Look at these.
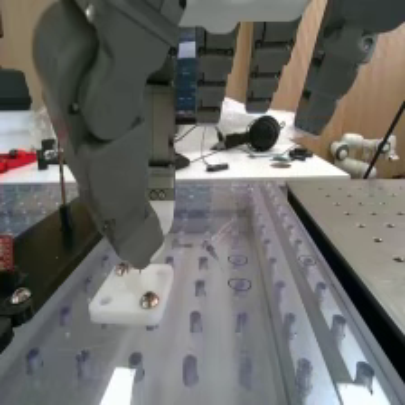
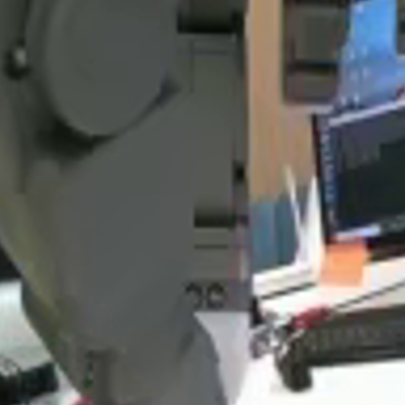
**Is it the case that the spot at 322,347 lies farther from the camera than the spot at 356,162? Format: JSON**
{"answer": false}

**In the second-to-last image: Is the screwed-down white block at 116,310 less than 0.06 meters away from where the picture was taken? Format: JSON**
{"answer": false}

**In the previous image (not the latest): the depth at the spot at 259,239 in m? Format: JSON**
{"answer_m": 0.203}

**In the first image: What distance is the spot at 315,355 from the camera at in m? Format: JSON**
{"answer_m": 0.110}

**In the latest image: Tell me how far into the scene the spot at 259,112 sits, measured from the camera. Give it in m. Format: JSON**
{"answer_m": 2.527}

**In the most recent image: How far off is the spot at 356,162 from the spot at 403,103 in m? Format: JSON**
{"answer_m": 0.101}

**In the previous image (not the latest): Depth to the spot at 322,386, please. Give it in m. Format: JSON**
{"answer_m": 0.098}

